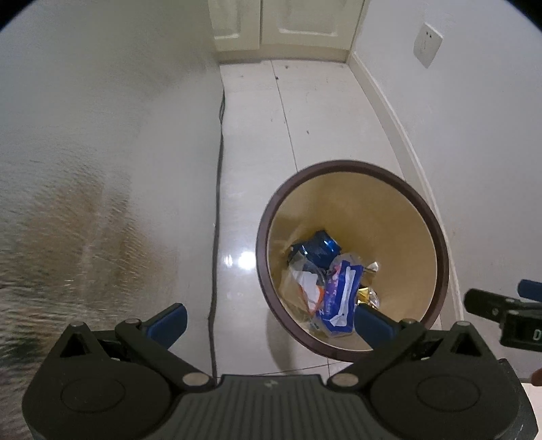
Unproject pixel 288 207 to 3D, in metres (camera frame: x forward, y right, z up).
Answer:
(0.325, 0.023, 0.051)

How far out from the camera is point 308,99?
2.326ft

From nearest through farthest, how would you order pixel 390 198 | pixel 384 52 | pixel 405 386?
pixel 405 386 < pixel 390 198 < pixel 384 52

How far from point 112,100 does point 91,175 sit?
0.205 feet

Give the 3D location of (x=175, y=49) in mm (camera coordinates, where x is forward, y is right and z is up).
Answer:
(249, -129, 270)

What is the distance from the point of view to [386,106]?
63.8 cm

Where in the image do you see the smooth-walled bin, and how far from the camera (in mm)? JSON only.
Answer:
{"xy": [400, 216], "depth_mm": 342}

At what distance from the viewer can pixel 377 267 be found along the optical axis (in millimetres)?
427

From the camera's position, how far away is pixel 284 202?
30.2 cm

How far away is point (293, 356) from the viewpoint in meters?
0.477

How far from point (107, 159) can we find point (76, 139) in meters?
0.037

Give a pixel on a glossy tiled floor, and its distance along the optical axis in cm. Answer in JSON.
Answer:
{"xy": [338, 142], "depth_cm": 65.3}

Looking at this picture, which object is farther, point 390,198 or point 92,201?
point 390,198

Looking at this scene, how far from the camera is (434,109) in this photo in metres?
0.448

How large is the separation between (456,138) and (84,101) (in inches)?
24.42

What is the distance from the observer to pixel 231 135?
0.646m

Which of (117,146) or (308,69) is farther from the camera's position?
(308,69)

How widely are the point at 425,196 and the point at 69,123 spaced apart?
0.685 m

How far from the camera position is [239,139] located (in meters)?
0.643
